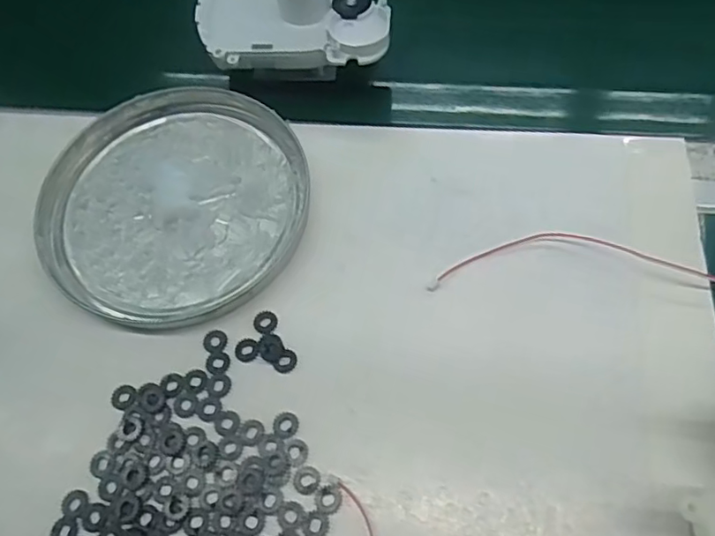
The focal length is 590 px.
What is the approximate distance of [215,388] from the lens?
254 mm

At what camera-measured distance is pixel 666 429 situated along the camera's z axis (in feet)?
0.77

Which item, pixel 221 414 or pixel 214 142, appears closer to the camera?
pixel 221 414

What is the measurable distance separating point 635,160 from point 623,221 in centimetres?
3.7

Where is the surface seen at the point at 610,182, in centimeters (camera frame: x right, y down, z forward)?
(12.0, -4.1, 28.2)

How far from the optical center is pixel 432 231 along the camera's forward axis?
281 millimetres

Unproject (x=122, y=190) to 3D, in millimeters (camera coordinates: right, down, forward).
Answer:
(-120, -39, 302)

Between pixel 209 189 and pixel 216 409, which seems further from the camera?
pixel 209 189

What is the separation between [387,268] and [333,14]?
0.450ft

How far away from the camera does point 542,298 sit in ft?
0.86

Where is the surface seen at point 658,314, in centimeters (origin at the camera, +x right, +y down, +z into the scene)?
(13.0, 2.0, 25.6)

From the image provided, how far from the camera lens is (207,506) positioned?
0.23 m

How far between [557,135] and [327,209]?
0.402 feet

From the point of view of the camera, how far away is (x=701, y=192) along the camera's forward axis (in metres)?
0.28

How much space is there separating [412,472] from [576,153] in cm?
17.2

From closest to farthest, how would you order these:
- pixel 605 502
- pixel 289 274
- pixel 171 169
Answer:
pixel 605 502 < pixel 289 274 < pixel 171 169

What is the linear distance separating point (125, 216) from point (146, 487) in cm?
13.2

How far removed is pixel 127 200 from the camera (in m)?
0.30

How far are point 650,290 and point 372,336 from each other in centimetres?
12.3

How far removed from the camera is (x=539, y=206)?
0.919 feet

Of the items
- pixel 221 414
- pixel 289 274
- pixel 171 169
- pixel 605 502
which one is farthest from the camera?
pixel 171 169

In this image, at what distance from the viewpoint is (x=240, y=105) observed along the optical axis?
31.3cm
